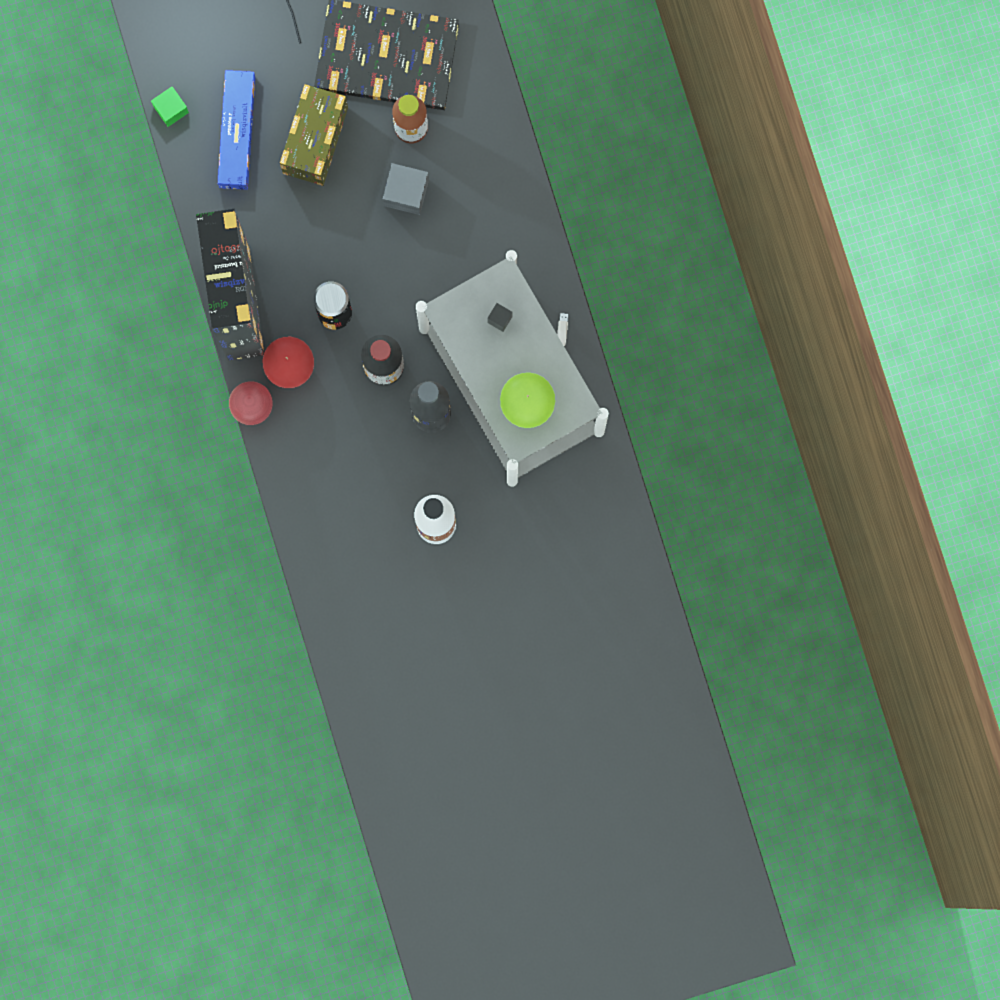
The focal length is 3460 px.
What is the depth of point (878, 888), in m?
5.874
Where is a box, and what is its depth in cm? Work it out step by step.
Pixel: (314, 135)
Edge pixels: (300, 178), (327, 91)
Size in the image = √((327 - 300)² + (178 - 91)²) = 91 px
Actual size ≈ 13.9 cm
Depth = focal length · actual size / size in the image = 3460 · 13.9 / 91 = 528.5 cm
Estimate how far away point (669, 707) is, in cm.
528.5
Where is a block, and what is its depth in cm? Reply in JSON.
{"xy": [170, 106], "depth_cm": 535.1}
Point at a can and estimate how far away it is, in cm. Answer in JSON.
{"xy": [332, 305], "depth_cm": 522.0}
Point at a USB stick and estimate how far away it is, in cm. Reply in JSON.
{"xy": [563, 328], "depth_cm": 534.2}
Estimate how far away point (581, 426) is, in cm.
513.7
